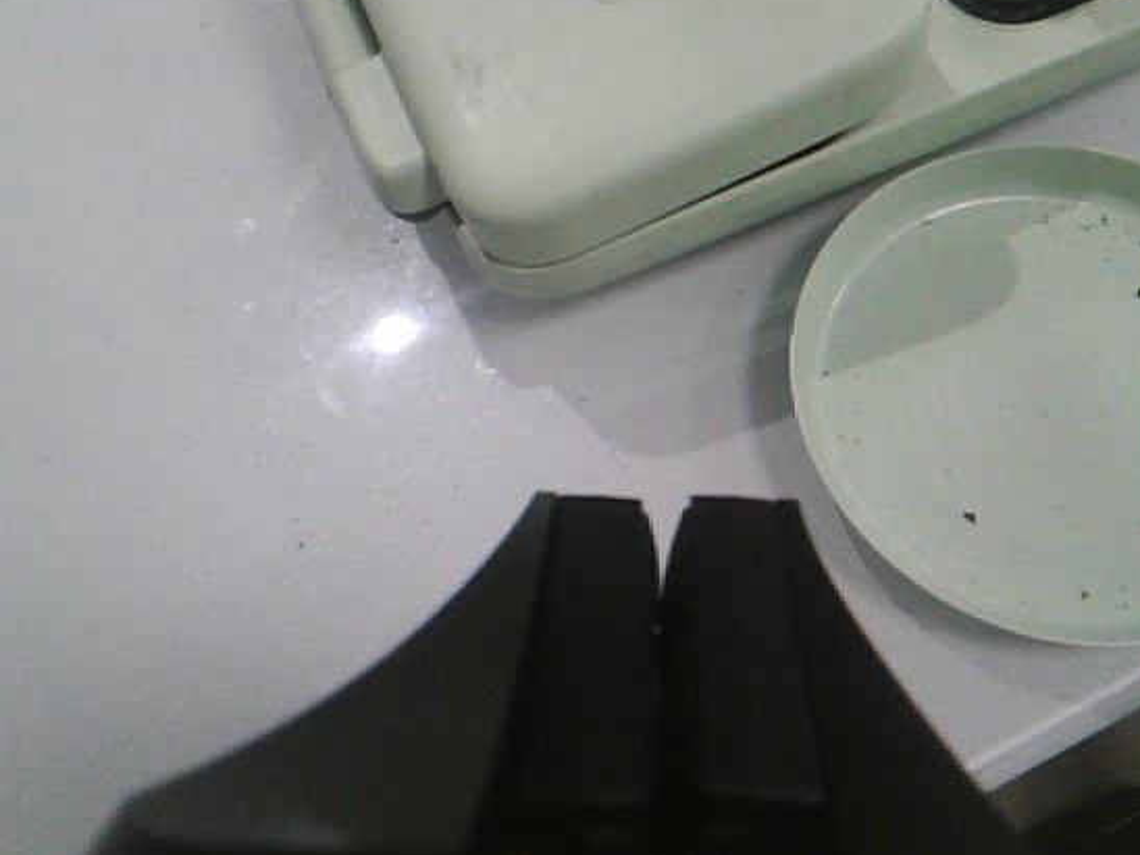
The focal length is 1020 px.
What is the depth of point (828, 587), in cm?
9.8
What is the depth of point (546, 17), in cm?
32.6
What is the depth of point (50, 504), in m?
0.37
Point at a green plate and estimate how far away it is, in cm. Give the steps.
Position in the image: (1061, 387)
Edge pixels: (1060, 148), (1060, 643)
Apparent size = 643 − 148 = 495 px
Physical size ≈ 18.3 cm
Depth = focal length × physical size ÷ apparent size = 1020 × 18.3 ÷ 495 = 37.7 cm
